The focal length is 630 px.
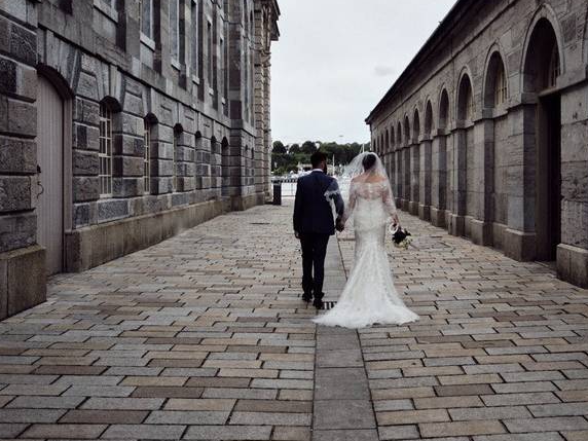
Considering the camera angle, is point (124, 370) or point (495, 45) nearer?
point (124, 370)

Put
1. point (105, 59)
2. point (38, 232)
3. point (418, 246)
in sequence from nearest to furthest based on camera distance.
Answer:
point (38, 232) → point (105, 59) → point (418, 246)

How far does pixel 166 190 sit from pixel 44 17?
7.35 metres

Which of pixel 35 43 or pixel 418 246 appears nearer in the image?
pixel 35 43

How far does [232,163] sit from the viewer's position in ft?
93.1

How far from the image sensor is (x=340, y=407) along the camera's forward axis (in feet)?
14.0

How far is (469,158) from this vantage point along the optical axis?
15.9 m

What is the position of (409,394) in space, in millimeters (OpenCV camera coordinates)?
(823, 1227, 4522)

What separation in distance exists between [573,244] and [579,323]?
2.68 m

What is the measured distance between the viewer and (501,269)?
33.4 feet

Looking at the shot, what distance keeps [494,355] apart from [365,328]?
1438mm

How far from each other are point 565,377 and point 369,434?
6.20 ft

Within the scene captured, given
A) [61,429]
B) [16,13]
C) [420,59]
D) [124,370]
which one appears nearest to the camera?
[61,429]

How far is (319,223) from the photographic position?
763cm

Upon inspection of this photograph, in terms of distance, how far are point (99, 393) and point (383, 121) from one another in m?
33.3

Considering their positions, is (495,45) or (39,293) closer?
(39,293)

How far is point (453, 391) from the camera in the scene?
180 inches

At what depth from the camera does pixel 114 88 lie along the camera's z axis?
12.1 meters

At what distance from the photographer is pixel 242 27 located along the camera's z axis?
96.7ft

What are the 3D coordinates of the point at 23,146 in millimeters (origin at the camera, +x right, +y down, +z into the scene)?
(-3185, -881, 7638)

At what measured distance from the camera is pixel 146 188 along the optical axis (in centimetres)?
1507

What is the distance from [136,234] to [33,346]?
24.6ft

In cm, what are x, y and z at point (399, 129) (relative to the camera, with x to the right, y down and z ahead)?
(499, -432, 2952)
